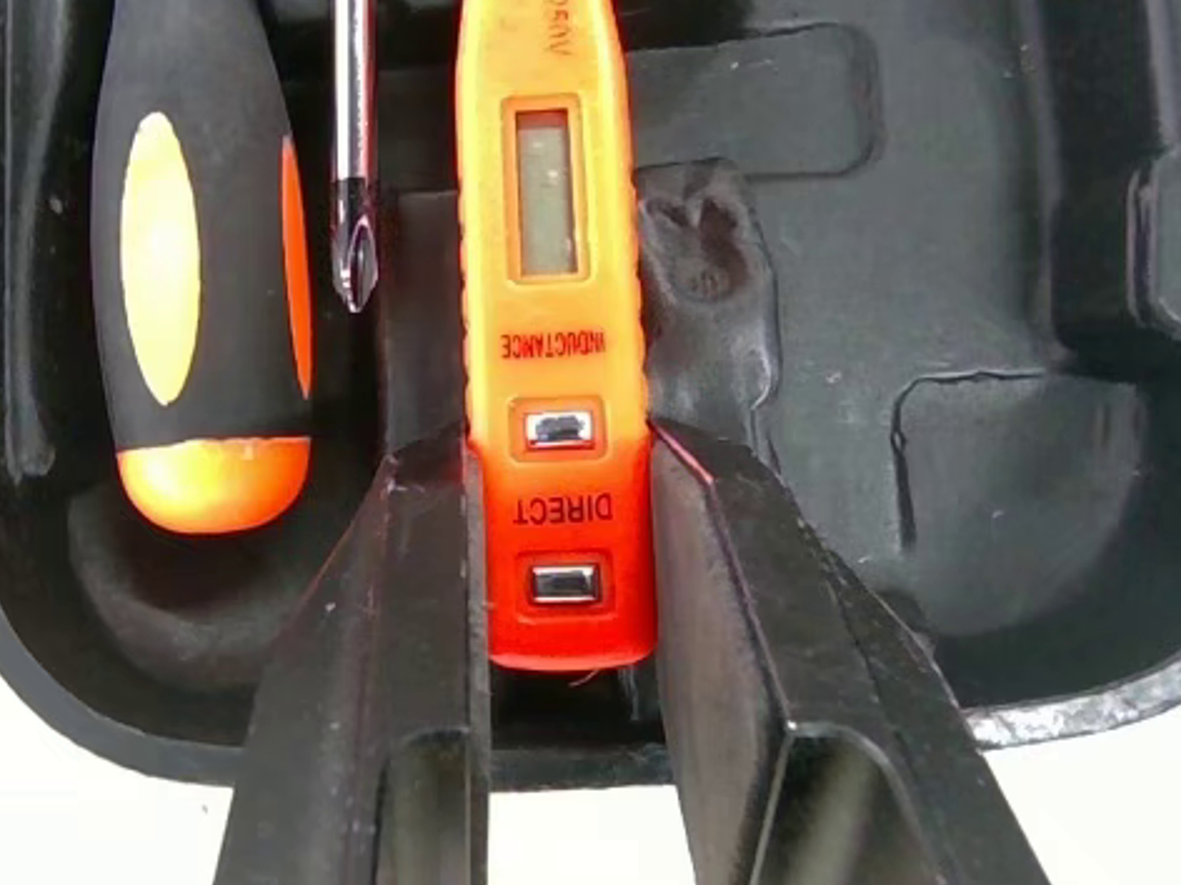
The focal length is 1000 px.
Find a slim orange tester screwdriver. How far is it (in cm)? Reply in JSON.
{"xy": [529, 176], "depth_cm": 9.9}
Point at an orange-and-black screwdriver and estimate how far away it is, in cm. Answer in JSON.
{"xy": [196, 201], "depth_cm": 10.4}
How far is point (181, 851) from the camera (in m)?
0.12
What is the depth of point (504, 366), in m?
0.09
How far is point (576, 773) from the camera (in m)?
0.10
